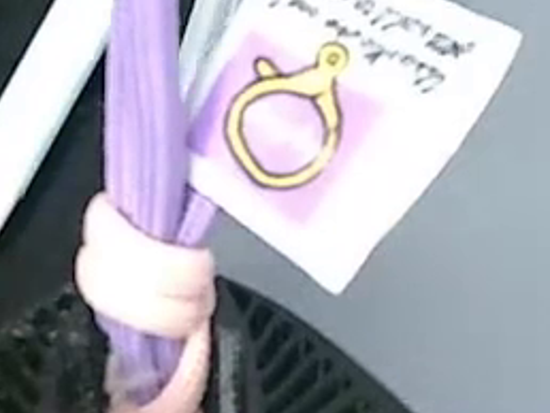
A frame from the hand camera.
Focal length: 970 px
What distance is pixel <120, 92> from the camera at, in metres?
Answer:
I'd say 0.117 m.
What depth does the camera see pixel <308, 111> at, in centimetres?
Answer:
Looks like 11.2 cm.
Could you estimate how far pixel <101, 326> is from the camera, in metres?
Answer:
Looks like 0.122 m.
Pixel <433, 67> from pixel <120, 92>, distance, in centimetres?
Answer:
Estimated: 3.8 cm.
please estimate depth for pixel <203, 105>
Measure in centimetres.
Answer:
Approximately 11.8 cm.
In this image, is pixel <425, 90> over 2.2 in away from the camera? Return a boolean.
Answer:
True
